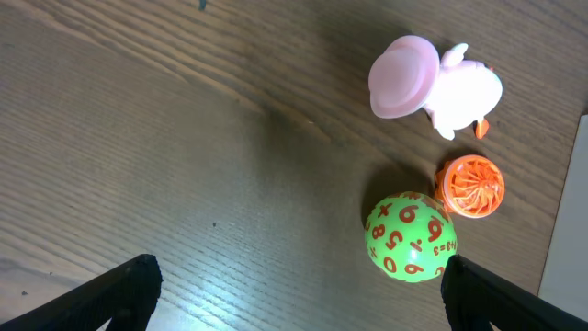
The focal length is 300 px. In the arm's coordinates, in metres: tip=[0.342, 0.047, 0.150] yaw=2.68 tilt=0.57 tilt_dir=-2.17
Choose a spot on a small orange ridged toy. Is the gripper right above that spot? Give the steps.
Small orange ridged toy: at (470, 179)
Going straight down, the gripper lands at: (277, 226)
Offset right in the picture: about 0.158 m
Offset up in the picture: about 0.041 m
Picture right, in the arm's axes = (cos(yaw), sin(yaw)) = (cos(2.68), sin(2.68)) = (-0.895, 0.445)
Picture up, in the arm's axes = (-sin(yaw), cos(yaw)) = (-0.445, -0.895)
Move = offset right * picture right + offset up * picture up = 0.158 * (-0.895, 0.445) + 0.041 * (-0.445, -0.895) = (-0.160, 0.034) m
Goal = tip + move = (0.342, 0.047) + (-0.160, 0.034) = (0.182, 0.081) m
Length of the move = sqrt((-0.160)^2 + 0.034^2) = 0.164 m
Lined up (within 0.02 m)? 0.164 >= 0.02, so no
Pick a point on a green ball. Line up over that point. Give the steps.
Green ball: at (411, 238)
Going straight down, the gripper lands at: (277, 226)
Offset right in the picture: about 0.087 m
Offset up in the picture: about -0.002 m
Picture right, in the arm's axes = (cos(yaw), sin(yaw)) = (cos(2.68), sin(2.68)) = (-0.895, 0.445)
Picture up, in the arm's axes = (-sin(yaw), cos(yaw)) = (-0.445, -0.895)
Move = offset right * picture right + offset up * picture up = 0.087 * (-0.895, 0.445) + (-0.002) * (-0.445, -0.895) = (-0.077, 0.041) m
Goal = tip + move = (0.342, 0.047) + (-0.077, 0.041) = (0.265, 0.088) m
Length of the move = sqrt((-0.077)^2 + 0.041^2) = 0.087 m
Lined up already (within 0.02 m)? 0.087 >= 0.02, so no
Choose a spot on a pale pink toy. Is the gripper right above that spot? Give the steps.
Pale pink toy: at (454, 88)
Going straight down, the gripper lands at: (277, 226)
Offset right in the picture: about 0.138 m
Offset up in the picture: about 0.112 m
Picture right, in the arm's axes = (cos(yaw), sin(yaw)) = (cos(2.68), sin(2.68)) = (-0.895, 0.445)
Picture up, in the arm's axes = (-sin(yaw), cos(yaw)) = (-0.445, -0.895)
Move = offset right * picture right + offset up * picture up = 0.138 * (-0.895, 0.445) + 0.112 * (-0.445, -0.895) = (-0.173, -0.039) m
Goal = tip + move = (0.342, 0.047) + (-0.173, -0.039) = (0.169, 0.008) m
Length of the move = sqrt((-0.173)^2 + (-0.039)^2) = 0.177 m
Lined up (within 0.02 m)? 0.177 >= 0.02, so no
